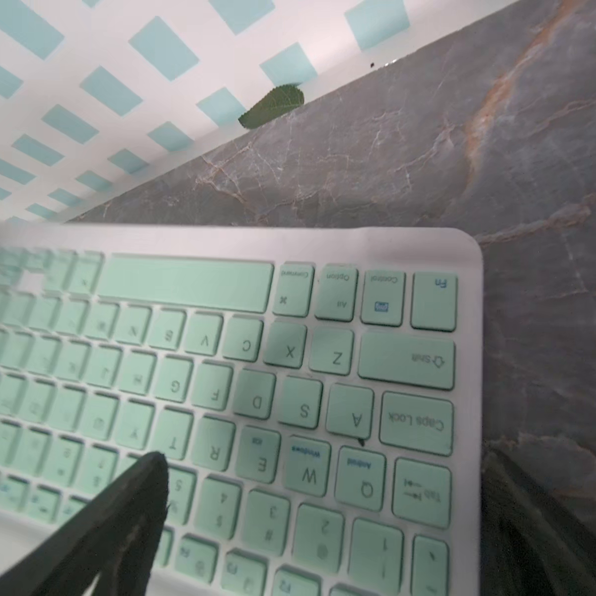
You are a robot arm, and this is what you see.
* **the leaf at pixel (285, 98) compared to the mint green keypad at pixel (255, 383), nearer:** mint green keypad
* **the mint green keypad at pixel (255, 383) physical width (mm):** 15
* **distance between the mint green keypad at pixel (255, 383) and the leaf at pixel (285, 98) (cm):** 18
